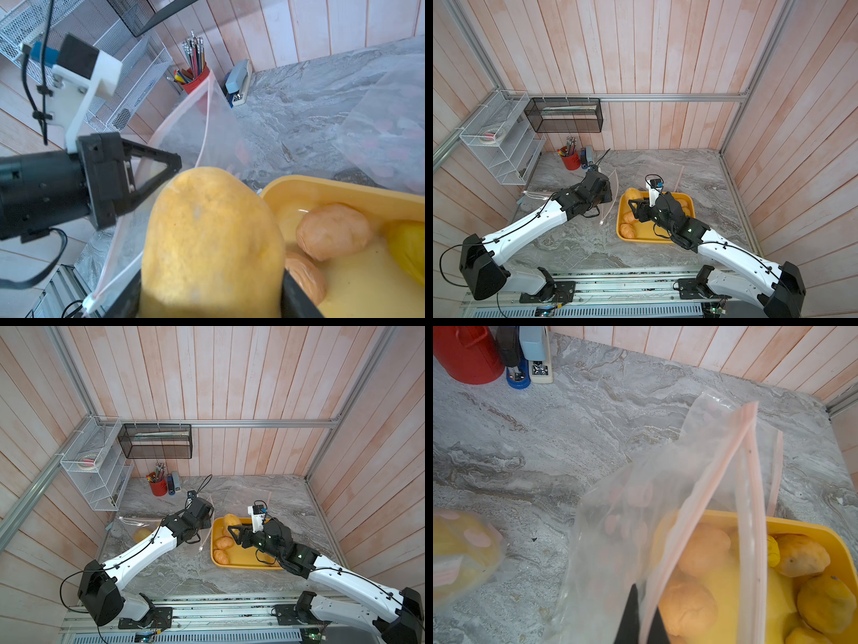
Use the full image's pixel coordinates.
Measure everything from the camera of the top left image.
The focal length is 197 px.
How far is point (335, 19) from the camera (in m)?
0.44
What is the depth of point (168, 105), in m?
0.84
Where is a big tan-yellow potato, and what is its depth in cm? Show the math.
Position in the image: (211, 237)
Edges: (143, 255), (285, 258)
Size in pixels = √((285 − 143)² + (258 − 255)²) = 142 px
True size ≈ 5.7 cm
Depth = focal length × true size ÷ size in pixels = 197 × 5.7 ÷ 142 = 7.9 cm
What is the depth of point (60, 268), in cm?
61.2
